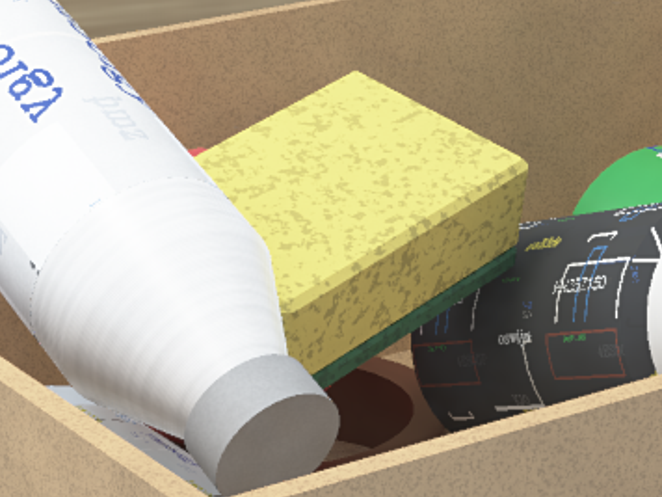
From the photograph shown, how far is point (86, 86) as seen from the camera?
0.580 metres

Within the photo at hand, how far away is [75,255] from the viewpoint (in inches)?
21.62

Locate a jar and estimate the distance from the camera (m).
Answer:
(633, 302), 0.615 m

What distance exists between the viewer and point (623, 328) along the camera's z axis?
615 mm

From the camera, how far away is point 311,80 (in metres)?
0.778

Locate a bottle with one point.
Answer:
(92, 220)

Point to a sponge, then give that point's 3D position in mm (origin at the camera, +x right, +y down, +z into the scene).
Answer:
(369, 216), at (9, -8, 621)

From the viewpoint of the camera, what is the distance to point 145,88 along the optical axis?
2.452ft

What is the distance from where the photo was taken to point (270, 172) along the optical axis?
0.633m
